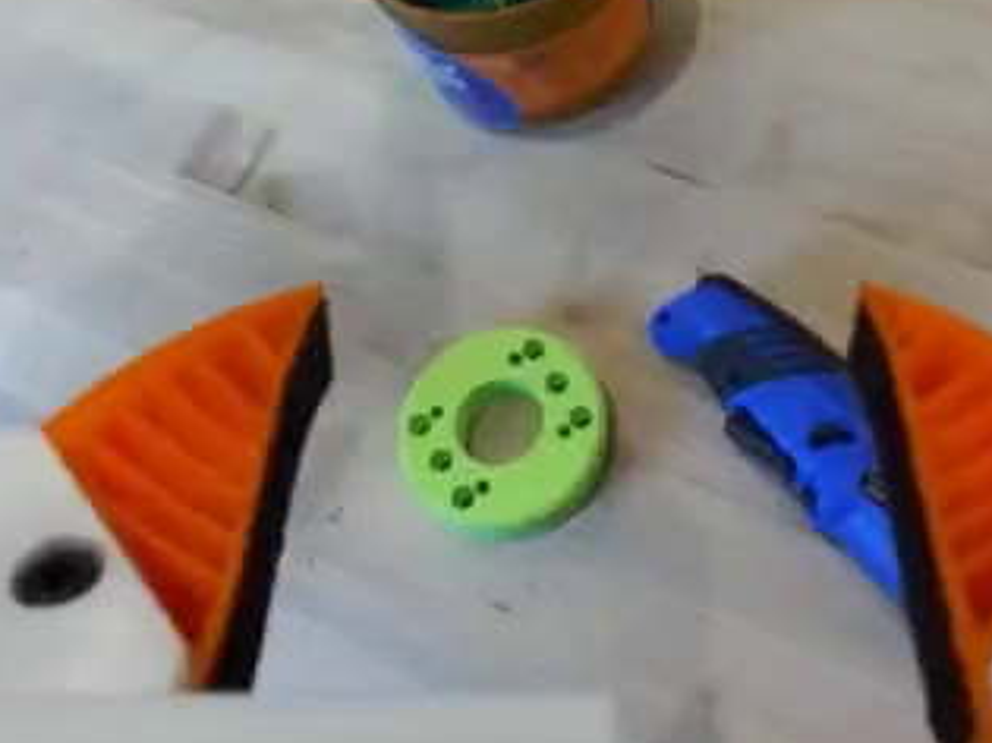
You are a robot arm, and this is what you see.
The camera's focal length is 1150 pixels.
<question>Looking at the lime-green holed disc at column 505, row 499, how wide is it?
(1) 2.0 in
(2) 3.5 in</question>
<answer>(2) 3.5 in</answer>
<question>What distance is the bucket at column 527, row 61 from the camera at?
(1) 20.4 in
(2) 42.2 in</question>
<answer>(1) 20.4 in</answer>
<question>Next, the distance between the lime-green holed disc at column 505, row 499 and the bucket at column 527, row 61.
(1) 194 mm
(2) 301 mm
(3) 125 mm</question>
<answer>(1) 194 mm</answer>
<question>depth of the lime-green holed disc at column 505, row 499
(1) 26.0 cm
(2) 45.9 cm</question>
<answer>(2) 45.9 cm</answer>
